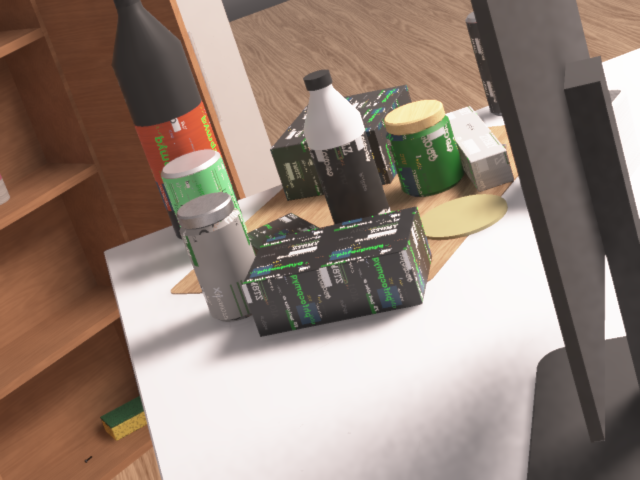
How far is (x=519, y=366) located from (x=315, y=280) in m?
0.255

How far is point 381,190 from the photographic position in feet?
5.128

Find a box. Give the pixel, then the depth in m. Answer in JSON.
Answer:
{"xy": [480, 150], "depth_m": 1.589}

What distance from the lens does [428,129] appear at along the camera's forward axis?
5.196 feet

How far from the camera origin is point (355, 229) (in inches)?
56.19

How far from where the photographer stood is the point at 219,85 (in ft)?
11.747

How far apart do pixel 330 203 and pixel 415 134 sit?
127mm

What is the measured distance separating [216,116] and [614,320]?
4.236 ft

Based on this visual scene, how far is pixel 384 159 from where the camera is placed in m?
1.682

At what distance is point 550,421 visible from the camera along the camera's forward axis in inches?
42.75

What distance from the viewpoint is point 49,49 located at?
253.1 cm

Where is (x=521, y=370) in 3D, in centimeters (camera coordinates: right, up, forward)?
(17.2, -11.2, 119.1)

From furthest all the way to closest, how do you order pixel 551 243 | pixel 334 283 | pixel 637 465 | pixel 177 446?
pixel 334 283, pixel 177 446, pixel 637 465, pixel 551 243

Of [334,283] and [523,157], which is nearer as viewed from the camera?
[523,157]

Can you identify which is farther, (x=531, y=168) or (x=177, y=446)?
(x=177, y=446)

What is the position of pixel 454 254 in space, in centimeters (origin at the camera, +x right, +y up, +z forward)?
(14.0, -1.5, 145.1)

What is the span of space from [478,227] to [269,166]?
7.304ft

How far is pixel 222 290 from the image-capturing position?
1447 millimetres
